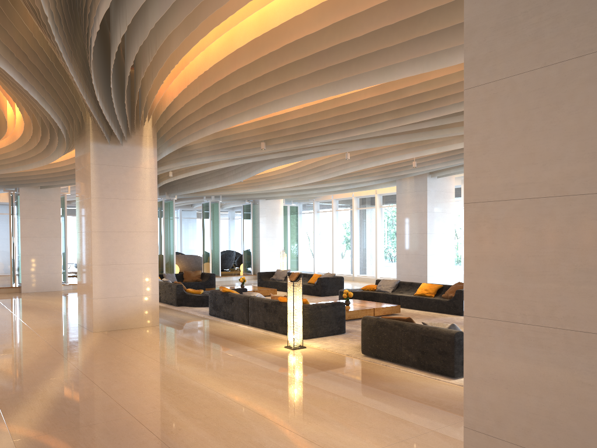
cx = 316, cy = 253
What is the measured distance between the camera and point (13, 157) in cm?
1276

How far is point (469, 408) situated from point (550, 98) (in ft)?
5.47

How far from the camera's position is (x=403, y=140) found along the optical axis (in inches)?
382

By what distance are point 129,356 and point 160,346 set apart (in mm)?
743

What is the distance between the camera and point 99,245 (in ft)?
31.7

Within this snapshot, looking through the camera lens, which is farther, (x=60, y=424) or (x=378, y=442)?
(x=60, y=424)

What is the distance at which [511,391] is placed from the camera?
266 cm

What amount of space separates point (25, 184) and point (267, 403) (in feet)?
49.8

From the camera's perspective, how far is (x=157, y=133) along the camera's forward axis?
10.6 m

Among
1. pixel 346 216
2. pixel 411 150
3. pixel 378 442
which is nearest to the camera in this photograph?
pixel 378 442

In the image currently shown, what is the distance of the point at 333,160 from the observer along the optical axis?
13510mm

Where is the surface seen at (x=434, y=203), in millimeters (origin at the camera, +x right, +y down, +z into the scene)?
(3481, -1488, 15224)

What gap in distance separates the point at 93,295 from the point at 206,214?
41.5 ft

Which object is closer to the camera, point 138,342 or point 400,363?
point 400,363

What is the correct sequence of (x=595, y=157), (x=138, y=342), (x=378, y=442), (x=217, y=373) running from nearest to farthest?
(x=595, y=157) → (x=378, y=442) → (x=217, y=373) → (x=138, y=342)

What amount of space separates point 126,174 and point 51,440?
21.4 ft

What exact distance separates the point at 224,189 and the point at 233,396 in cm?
1484

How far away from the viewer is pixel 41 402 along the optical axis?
17.7ft

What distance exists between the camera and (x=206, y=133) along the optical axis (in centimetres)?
892

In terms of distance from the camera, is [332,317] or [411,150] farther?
[411,150]

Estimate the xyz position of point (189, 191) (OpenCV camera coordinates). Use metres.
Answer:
(-4.78, -2.34, 19.44)

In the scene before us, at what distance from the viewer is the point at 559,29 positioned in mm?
2416

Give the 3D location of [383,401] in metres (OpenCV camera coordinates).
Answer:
(0.70, 1.54, 5.38)
